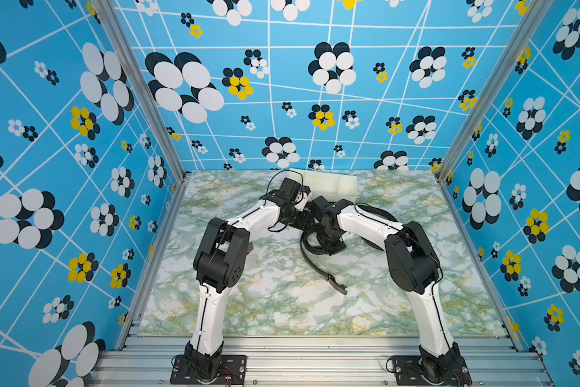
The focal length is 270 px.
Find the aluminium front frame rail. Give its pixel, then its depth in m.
(281, 374), 0.756 m
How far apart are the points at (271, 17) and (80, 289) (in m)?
0.914
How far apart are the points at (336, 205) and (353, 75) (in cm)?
47.0
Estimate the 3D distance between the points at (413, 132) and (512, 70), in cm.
34.5
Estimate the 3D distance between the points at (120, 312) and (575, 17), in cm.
149.3
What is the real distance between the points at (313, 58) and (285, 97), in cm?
16.3
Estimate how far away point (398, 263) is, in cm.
56.7
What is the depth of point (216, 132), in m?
1.091
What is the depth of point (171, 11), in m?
0.788
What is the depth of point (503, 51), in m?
0.858
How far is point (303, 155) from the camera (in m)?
1.195
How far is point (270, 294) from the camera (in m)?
0.895
